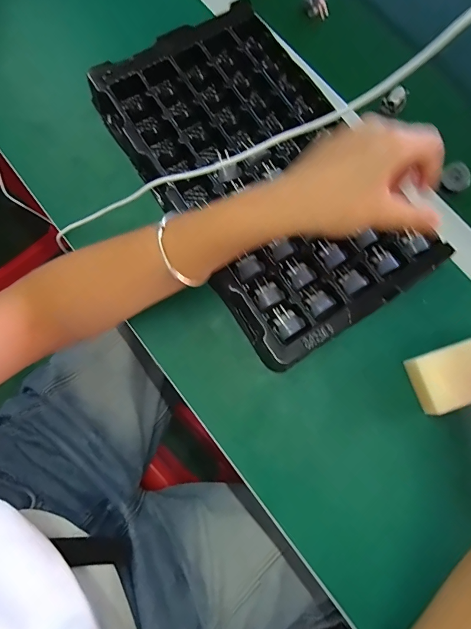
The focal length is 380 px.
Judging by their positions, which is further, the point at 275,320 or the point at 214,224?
the point at 275,320

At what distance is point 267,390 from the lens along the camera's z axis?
0.367 metres

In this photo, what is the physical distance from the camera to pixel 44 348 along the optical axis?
32.8cm

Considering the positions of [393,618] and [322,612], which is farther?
[322,612]

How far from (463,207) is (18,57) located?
0.753 meters

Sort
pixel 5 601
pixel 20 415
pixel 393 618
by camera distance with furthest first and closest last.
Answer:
pixel 20 415 → pixel 393 618 → pixel 5 601

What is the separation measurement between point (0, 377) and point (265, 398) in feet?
0.737

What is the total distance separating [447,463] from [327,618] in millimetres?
293

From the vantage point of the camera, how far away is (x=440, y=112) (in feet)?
2.140

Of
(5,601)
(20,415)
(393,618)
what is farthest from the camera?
(20,415)

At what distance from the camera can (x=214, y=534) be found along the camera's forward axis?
48.5 cm

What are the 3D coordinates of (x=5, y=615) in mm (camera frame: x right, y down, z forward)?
(-139, 181, 236)

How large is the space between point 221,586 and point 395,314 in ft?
1.199

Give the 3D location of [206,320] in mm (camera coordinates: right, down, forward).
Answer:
(-28, 6, 370)

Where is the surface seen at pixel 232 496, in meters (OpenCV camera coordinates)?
(-0.004, 0.244, 0.520)

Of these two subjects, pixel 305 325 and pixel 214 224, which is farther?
pixel 305 325

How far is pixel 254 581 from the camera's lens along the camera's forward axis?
45.2 cm

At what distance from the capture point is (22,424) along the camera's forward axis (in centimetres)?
46.0

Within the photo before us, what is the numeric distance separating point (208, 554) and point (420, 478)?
27.5 cm

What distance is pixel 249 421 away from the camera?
36.4 centimetres

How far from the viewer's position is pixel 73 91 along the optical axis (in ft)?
1.926

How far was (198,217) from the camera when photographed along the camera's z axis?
0.292m

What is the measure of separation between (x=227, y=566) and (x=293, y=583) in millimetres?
79
